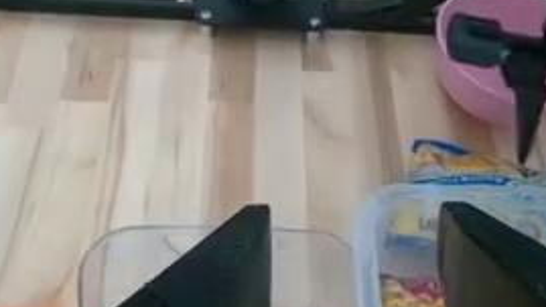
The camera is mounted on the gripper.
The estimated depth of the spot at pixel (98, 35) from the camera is 25.5 inches.
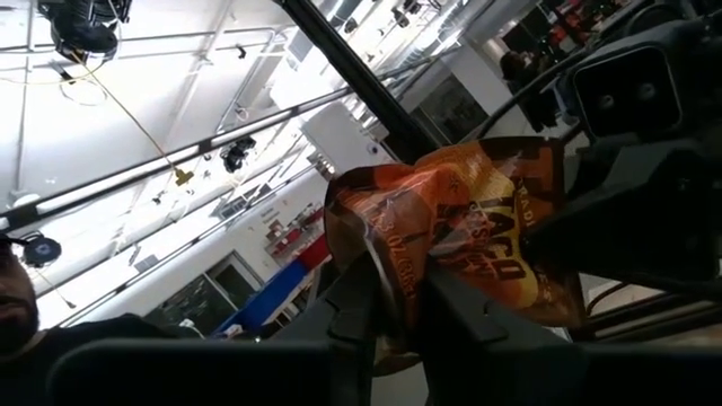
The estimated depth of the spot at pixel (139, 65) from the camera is 106.9 inches.
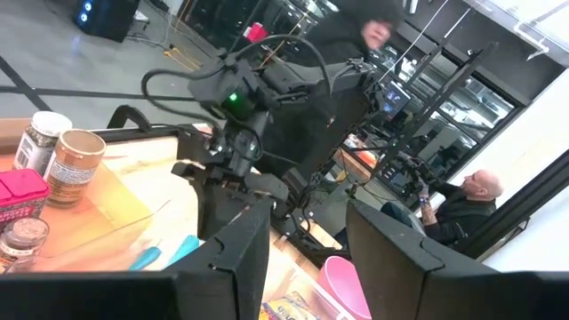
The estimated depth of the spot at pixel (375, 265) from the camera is 3.2 inches.
